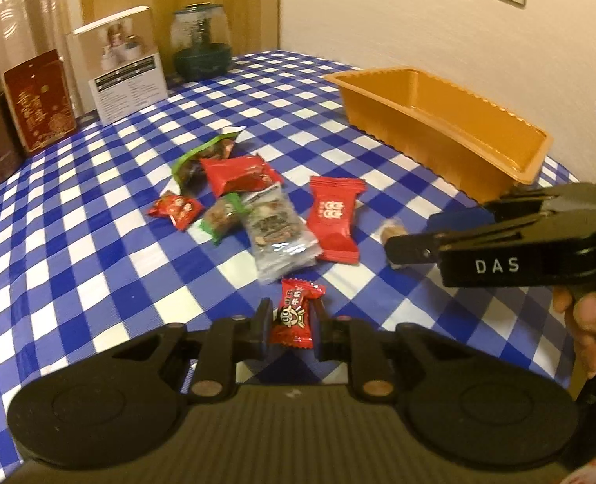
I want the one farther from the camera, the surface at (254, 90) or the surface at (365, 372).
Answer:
The surface at (254, 90).
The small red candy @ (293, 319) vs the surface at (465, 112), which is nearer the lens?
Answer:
The small red candy @ (293, 319).
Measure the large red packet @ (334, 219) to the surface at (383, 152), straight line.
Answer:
About 15.9 cm.
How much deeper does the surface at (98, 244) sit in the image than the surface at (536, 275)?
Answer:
About 12.8 cm.
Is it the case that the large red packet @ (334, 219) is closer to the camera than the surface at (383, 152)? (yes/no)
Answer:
Yes.
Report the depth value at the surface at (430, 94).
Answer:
About 39.3 cm.
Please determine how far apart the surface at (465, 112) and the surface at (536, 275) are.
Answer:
About 37.8 cm.
